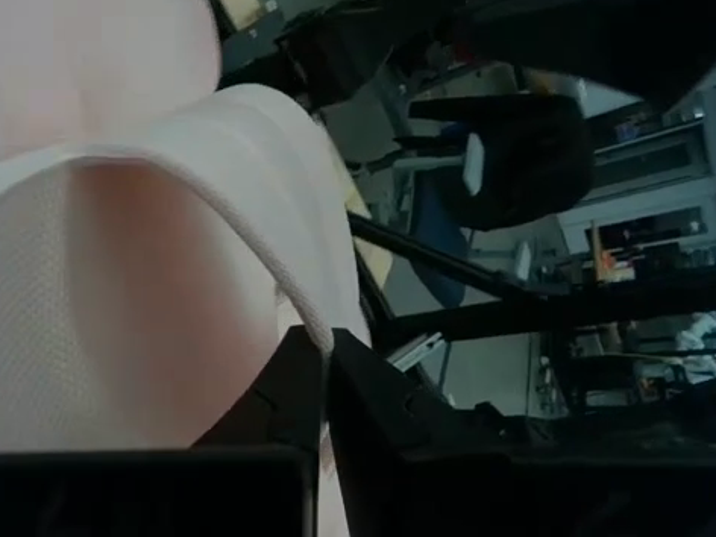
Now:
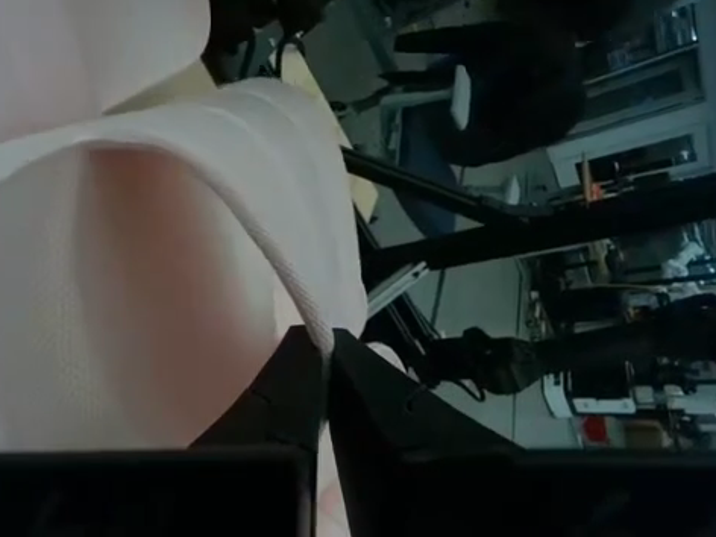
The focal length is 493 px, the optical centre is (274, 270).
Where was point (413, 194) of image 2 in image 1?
[425, 264]
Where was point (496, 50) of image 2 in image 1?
[508, 121]
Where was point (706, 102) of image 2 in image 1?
[713, 176]
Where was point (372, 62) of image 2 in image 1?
[386, 126]
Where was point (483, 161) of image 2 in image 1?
[493, 226]
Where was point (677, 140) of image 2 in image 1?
[686, 211]
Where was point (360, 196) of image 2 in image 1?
[373, 262]
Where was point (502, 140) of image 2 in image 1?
[513, 206]
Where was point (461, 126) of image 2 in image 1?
[473, 192]
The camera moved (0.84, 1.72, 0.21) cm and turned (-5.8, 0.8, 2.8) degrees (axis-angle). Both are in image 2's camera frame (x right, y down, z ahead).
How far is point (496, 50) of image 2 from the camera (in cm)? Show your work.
Same point in image 1: (508, 121)
Lens distortion: small
With the camera's turn undone = (508, 121) rotated by (5.8, -0.8, -2.8) degrees = (499, 54)
Disparity in y = 54 - 50 = 4 px, too small to triangulate
Estimated depth ≈ 182.0 cm
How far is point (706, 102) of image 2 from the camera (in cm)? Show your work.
Same point in image 1: (713, 176)
Lens distortion: small
With the camera's turn undone = (713, 176) rotated by (5.8, -0.8, -2.8) degrees = (706, 103)
Disparity in y = 103 - 102 = 1 px, too small to triangulate
Estimated depth ≈ 410.4 cm
